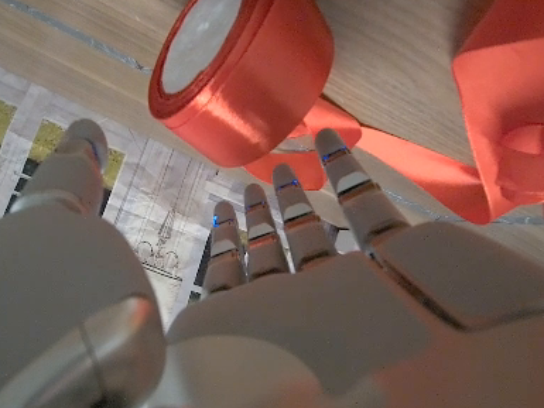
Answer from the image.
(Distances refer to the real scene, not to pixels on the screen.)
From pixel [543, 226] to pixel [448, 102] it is one hundred seventy-one millimetres.
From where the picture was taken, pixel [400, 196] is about four hundred one millimetres away.
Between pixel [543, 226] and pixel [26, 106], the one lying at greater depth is pixel [26, 106].
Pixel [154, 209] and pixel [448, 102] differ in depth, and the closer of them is pixel [448, 102].
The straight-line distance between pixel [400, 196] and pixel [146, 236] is three hundred eighty-six millimetres.
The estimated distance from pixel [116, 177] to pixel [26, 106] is one hundred ninety-two millimetres.
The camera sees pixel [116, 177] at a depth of five hundred four millimetres.
